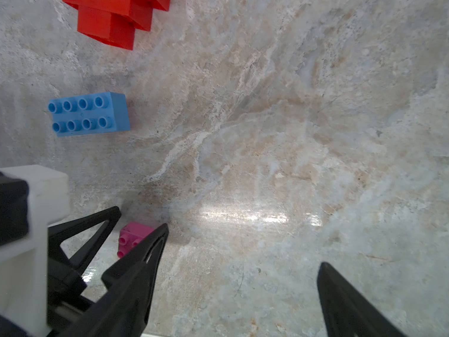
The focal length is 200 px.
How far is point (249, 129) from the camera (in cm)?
19.5
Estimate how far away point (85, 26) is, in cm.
17.1
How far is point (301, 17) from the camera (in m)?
0.171
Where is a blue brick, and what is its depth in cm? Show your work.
Pixel: (97, 112)
Edges: (52, 118), (127, 110)
Apparent span = sqrt((127 - 52)^2 + (118 - 110)^2) = 75 px
Real span ≈ 6.7 cm
Depth = focal length * real span / apparent span = 200 * 6.7 / 75 = 17.9 cm
